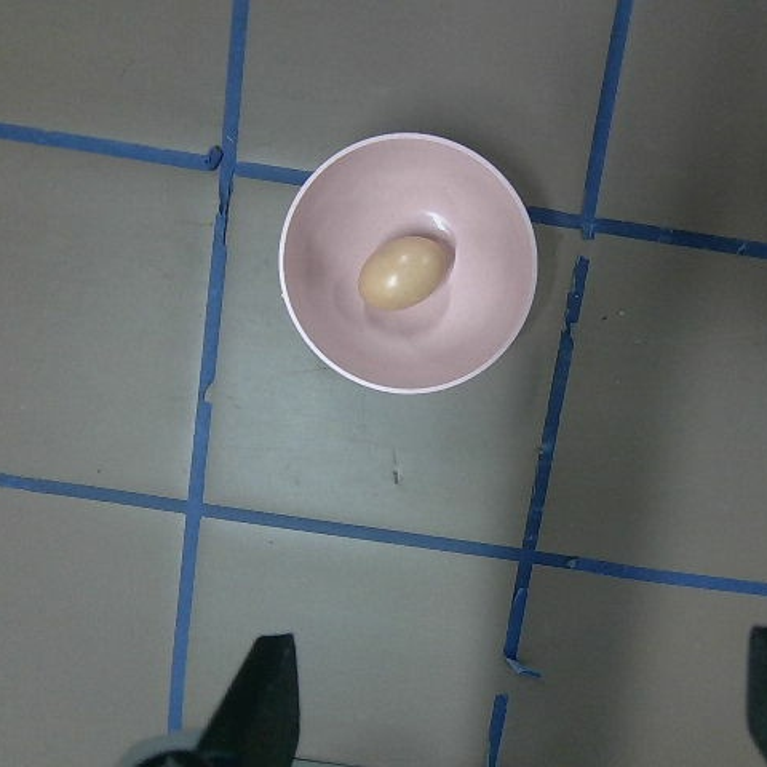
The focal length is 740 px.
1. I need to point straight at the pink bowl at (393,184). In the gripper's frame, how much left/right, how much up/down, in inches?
2 inches to the left; 6 inches up.
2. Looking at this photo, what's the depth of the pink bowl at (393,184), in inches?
18 inches.
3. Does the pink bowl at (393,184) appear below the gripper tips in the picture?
No.
